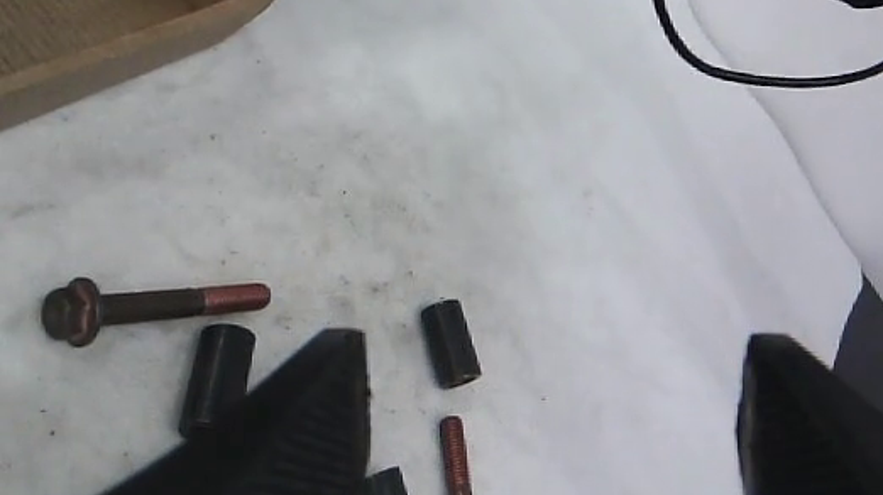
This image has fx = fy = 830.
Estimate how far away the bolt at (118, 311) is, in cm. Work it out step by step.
Physical span ≈ 6.4 cm
Opposite edges: (41, 311), (244, 311)
Span in pixels = 244 − 41 = 203 px
Depth = focal length × physical span / span in pixels = 830 × 6.4 / 203 = 26.2 cm
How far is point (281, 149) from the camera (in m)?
0.35
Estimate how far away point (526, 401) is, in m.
0.38
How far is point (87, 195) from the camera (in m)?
0.28
